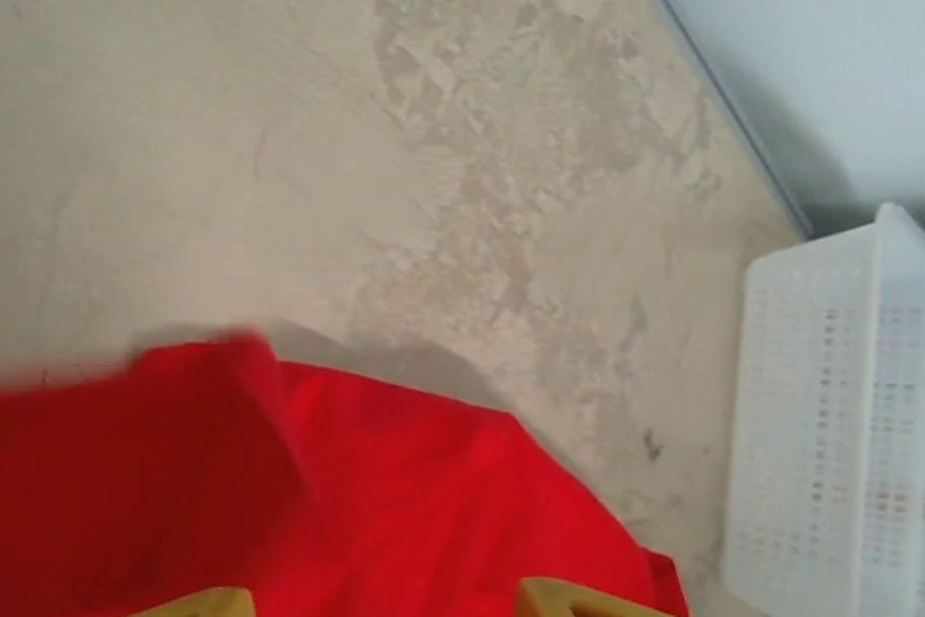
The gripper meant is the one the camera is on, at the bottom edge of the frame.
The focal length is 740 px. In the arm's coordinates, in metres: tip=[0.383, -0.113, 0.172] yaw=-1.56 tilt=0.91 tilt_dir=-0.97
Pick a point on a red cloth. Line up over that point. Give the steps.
Red cloth: at (382, 512)
Spot straight below the gripper: (3, 482)
Offset right in the picture ≈ 0.125 m
Offset up in the picture ≈ -0.025 m
Picture right, in the arm's axes = (cos(yaw), sin(yaw)) = (cos(-1.56), sin(-1.56)) = (0.011, -1.000)
Picture up, in the arm's axes = (-sin(yaw), cos(yaw)) = (1.000, 0.011)
Move = offset right * picture right + offset up * picture up = 0.125 * (0.011, -1.000) + (-0.025) * (1.000, 0.011) = (-0.024, -0.125) m
Target = tip + move = (0.383, -0.113) + (-0.024, -0.125) = (0.359, -0.238) m
Distance to move = sqrt((-0.024)^2 + (-0.125)^2) = 0.127 m
Already lined up (within 0.02 m)? 0.127 >= 0.02, so no
